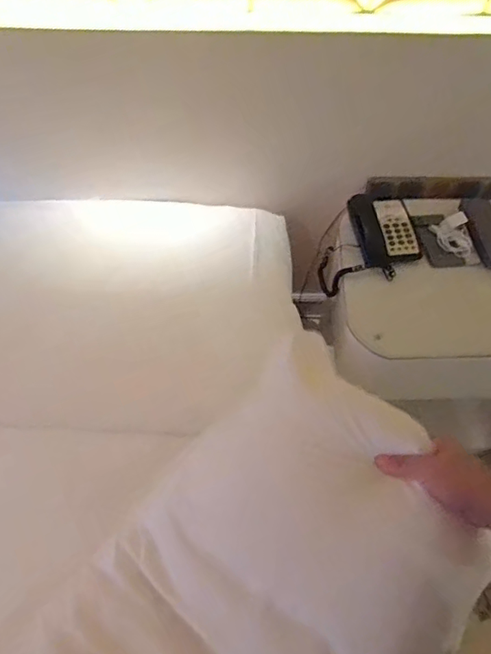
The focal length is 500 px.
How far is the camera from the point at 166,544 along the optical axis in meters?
0.60

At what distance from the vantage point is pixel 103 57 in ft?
5.69

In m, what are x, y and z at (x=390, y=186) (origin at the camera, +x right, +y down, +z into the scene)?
(0.414, -0.400, 1.416)

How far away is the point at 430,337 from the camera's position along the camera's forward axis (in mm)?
1500

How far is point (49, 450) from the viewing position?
3.368 feet

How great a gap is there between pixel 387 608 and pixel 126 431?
2.192 ft

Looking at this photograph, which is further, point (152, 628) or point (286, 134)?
point (286, 134)

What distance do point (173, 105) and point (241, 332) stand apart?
1.11 metres

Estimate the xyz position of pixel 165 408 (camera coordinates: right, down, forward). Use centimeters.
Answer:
(-17.0, 17.3, 105.6)

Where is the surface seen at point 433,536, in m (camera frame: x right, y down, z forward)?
(0.192, 0.214, 0.506)

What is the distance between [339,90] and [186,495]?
1.44m

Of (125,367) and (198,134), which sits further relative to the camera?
(198,134)

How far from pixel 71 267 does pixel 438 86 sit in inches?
45.60

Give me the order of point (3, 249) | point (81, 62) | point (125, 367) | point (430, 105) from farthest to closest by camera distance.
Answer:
point (81, 62) → point (430, 105) → point (3, 249) → point (125, 367)

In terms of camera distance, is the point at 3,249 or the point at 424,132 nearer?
the point at 3,249

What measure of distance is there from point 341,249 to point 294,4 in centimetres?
59.1

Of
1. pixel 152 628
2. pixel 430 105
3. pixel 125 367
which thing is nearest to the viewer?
pixel 152 628

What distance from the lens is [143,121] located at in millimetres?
1867

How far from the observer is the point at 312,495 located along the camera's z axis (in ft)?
1.87

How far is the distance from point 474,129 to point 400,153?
0.762ft

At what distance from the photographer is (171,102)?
1826 millimetres

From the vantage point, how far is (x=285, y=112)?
1748 mm

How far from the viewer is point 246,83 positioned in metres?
1.73
